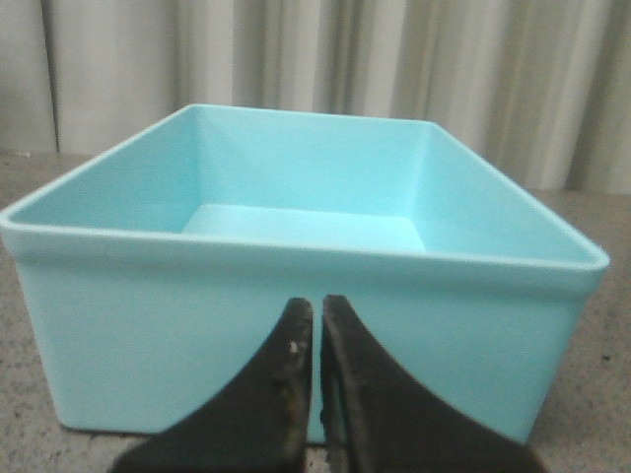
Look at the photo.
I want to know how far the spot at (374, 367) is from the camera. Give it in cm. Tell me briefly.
Looking through the camera, the spot at (374, 367) is about 7.8 cm away.
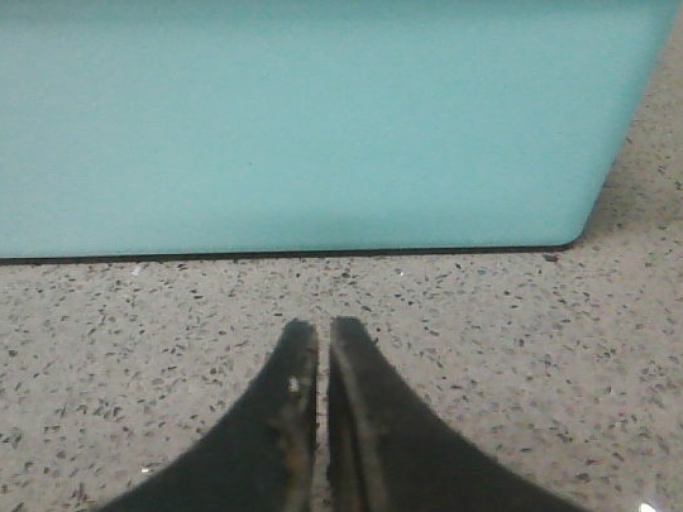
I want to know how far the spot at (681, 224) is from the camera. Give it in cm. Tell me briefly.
Looking through the camera, the spot at (681, 224) is about 23.7 cm away.
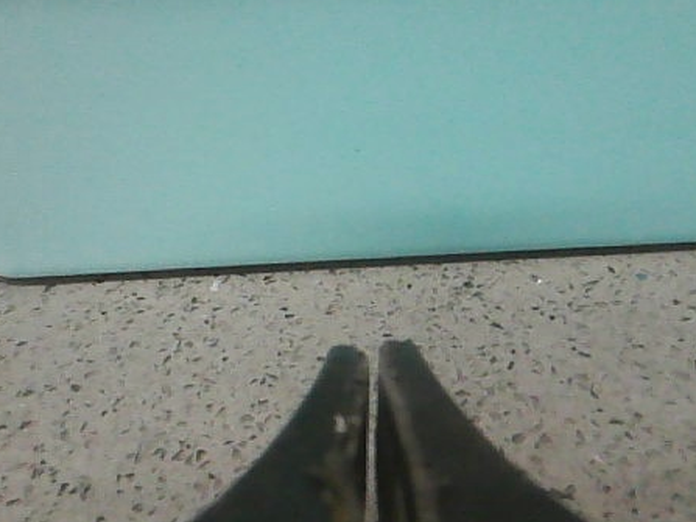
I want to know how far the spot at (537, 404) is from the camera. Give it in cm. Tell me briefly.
Looking through the camera, the spot at (537, 404) is about 17.4 cm away.
